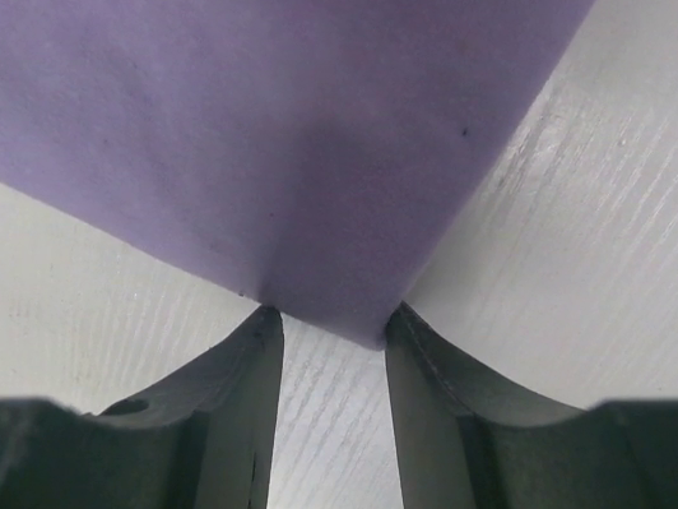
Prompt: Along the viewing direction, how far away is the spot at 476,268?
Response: 14.4 cm

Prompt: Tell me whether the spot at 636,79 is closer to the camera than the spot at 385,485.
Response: yes

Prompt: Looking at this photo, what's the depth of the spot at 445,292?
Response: 14.9 cm

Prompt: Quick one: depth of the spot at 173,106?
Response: 12.5 cm

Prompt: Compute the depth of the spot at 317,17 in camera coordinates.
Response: 11.1 cm

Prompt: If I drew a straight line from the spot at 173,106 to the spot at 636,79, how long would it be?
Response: 11.4 cm

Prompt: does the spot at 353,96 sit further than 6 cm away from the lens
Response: yes

